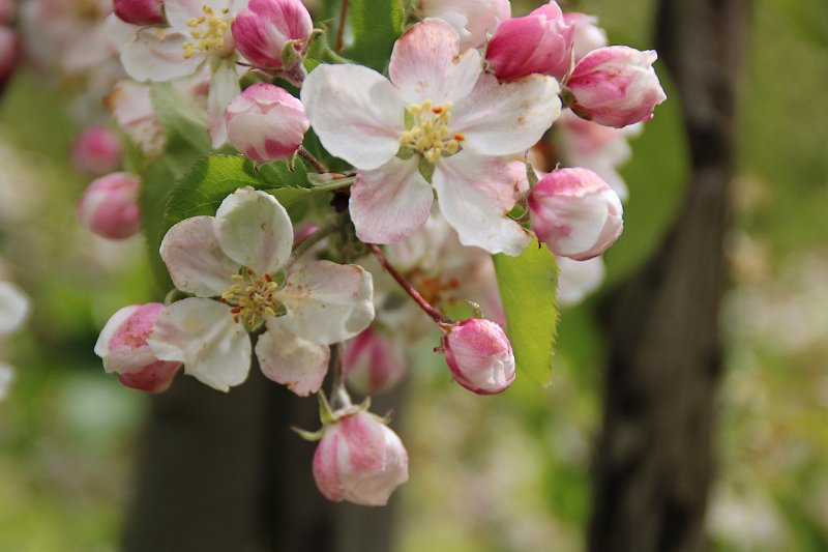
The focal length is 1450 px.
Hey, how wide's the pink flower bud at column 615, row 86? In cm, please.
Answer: 1.4 cm.
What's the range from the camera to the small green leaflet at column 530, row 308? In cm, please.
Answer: 27.0 cm.
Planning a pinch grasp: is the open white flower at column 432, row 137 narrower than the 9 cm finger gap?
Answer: Yes.
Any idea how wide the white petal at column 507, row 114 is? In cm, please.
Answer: 1.4 cm.
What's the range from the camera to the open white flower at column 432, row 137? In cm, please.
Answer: 25.5 cm.
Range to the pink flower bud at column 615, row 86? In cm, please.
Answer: 25.2 cm.
